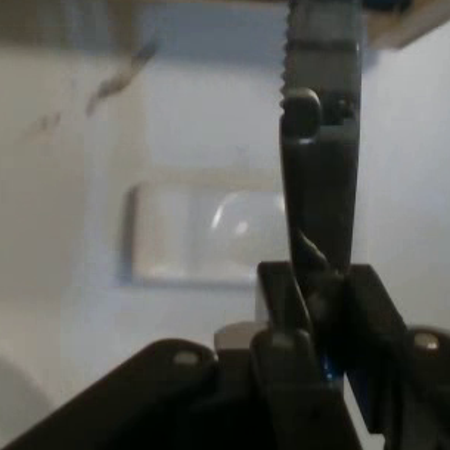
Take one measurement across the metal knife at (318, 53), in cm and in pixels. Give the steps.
Actual size ≈ 1.4 cm
Edges: (285, 52), (359, 55)
Apparent size = √((359 - 285)² + (55 - 52)²) = 74 px
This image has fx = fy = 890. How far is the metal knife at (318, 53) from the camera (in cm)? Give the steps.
Distance from the camera = focal length · actual size / apparent size = 890 · 1.4 / 74 = 16.8 cm
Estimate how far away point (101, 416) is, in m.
0.120
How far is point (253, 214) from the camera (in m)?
0.387
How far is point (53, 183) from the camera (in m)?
0.401
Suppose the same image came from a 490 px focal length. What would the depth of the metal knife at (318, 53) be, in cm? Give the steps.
Distance from the camera = focal length · actual size / apparent size = 490 · 1.4 / 74 = 9.3 cm
